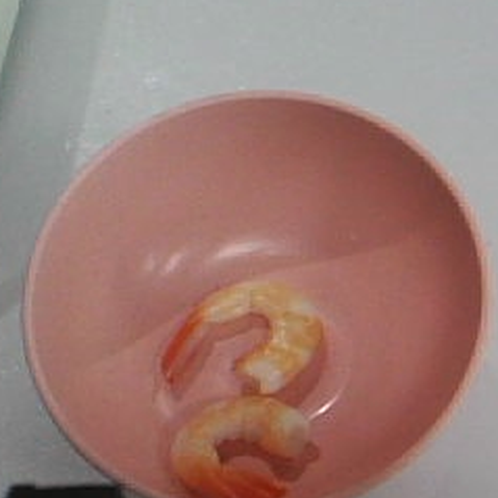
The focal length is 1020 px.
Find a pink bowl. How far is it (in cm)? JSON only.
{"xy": [296, 190], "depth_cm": 34.6}
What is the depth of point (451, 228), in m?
0.315
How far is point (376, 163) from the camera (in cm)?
33.1
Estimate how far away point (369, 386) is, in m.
0.333
